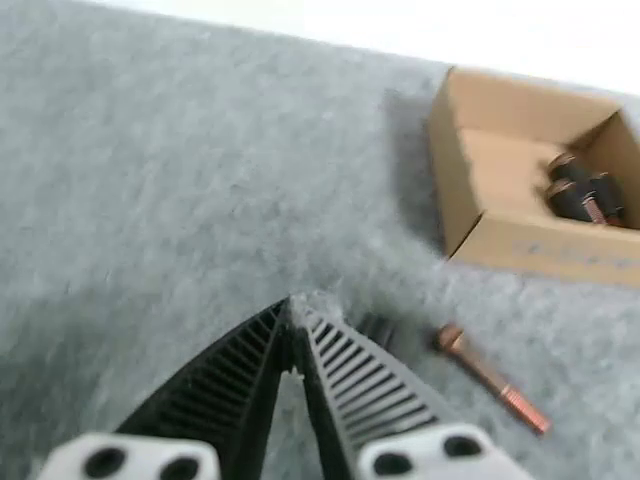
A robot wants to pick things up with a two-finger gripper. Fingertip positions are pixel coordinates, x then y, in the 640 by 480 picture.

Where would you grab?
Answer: [[449, 385], [455, 315]]

